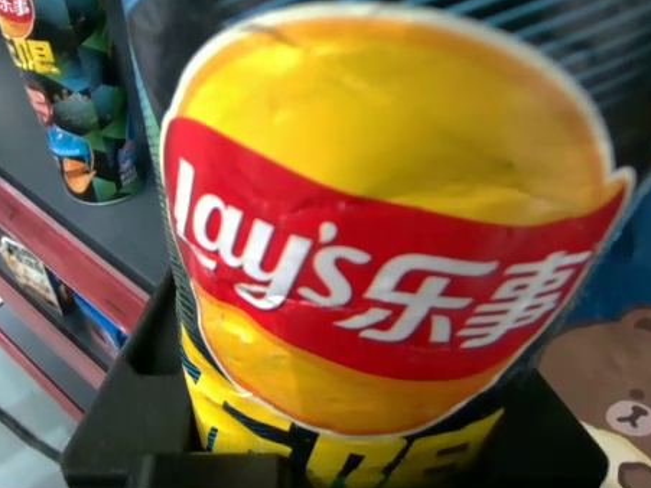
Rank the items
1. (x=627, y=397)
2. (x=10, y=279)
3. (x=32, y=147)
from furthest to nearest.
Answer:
(x=10, y=279) > (x=32, y=147) > (x=627, y=397)

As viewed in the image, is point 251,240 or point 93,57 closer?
point 251,240

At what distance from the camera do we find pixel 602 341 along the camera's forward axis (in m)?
0.224

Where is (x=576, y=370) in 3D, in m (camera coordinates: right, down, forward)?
(0.118, 0.060, 0.237)

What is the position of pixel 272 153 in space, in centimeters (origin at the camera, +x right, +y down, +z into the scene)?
(-0.5, -0.9, 4.4)

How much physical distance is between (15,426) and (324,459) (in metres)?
1.349

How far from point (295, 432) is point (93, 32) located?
28.0cm

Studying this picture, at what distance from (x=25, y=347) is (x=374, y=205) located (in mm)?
1325

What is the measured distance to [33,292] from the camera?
0.743 metres

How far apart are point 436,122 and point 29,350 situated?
4.351ft

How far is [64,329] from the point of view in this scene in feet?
2.456

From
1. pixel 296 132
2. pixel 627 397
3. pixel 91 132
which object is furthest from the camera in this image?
pixel 91 132

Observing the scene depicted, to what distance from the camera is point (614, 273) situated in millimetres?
205

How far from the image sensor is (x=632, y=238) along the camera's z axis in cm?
19.9

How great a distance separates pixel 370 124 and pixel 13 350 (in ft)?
4.487

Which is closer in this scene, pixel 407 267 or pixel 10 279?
pixel 407 267

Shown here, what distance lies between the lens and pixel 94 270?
343 millimetres

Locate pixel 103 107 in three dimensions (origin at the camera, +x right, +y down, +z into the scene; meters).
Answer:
(-0.146, -0.090, 0.296)

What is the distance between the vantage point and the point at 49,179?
370 millimetres

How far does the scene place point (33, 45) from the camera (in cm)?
25.0

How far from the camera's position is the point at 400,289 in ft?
0.166

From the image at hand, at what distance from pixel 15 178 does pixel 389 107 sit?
1.379 feet

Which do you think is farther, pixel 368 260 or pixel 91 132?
pixel 91 132
